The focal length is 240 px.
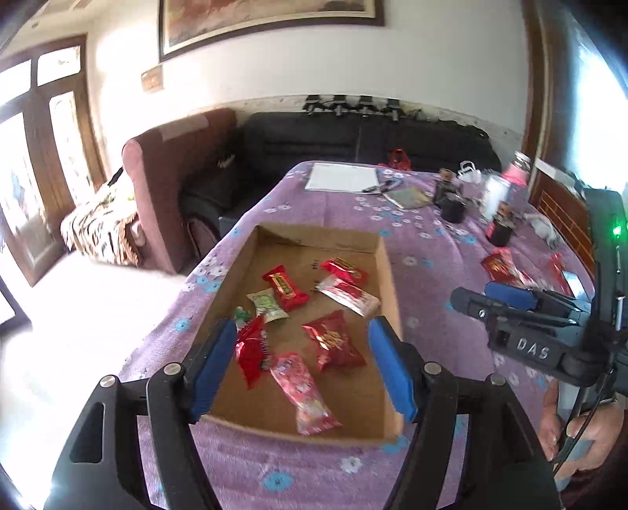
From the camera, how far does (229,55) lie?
1337 millimetres

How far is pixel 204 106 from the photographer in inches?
64.77

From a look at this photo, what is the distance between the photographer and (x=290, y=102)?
4.996 feet

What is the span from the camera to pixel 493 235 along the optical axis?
39.6 cm

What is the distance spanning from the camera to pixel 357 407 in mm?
199

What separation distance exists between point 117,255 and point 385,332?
6.237 feet

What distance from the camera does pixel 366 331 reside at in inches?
10.52

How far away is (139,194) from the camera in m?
1.078

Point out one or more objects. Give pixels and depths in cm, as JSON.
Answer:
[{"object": "purple flowered tablecloth", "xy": [432, 251], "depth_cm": 38.5}, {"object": "shallow cardboard box", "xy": [387, 275], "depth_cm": 30.8}]

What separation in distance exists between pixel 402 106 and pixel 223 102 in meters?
1.380

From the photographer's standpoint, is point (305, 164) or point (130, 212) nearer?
point (305, 164)

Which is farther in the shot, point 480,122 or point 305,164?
point 480,122

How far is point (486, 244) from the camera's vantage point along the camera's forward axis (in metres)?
0.398

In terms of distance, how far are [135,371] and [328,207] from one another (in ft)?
1.511

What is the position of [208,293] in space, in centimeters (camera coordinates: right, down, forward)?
(-12.9, 5.0, 31.2)

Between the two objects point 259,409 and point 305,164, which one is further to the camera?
point 305,164

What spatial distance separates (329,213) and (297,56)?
155.5cm

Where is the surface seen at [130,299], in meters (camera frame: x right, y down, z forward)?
(-1.107, 0.276, 1.260)
